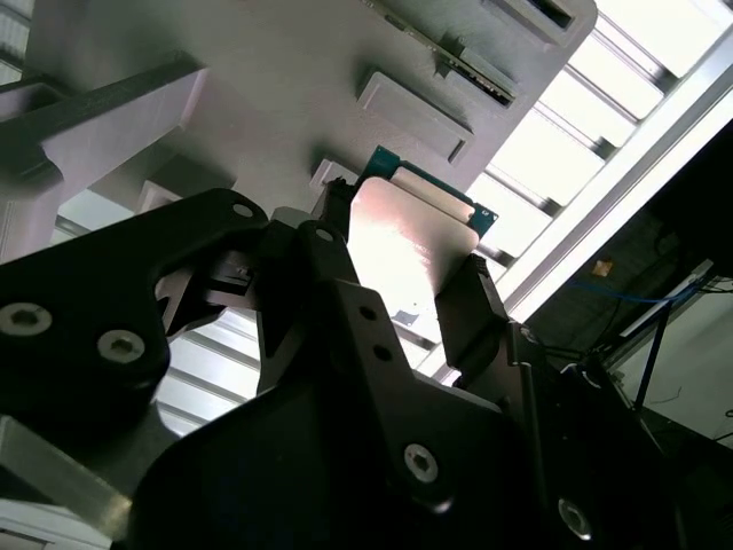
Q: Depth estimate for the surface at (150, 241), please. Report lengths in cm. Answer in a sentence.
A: Relative to the camera, the surface at (150, 241) sits at a depth of 8.7 cm.
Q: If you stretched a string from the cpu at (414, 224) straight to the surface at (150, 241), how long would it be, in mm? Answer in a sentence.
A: The distance from the cpu at (414, 224) to the surface at (150, 241) is 83 mm.
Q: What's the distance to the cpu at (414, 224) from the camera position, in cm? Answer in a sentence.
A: The cpu at (414, 224) sits 14.6 cm from the camera.
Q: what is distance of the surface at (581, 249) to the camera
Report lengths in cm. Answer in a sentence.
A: The range from the camera to the surface at (581, 249) is 26.6 cm.
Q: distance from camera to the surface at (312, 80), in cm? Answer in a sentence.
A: Seen from the camera, the surface at (312, 80) lies at a depth of 21.1 cm.
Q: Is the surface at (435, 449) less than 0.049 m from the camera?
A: no
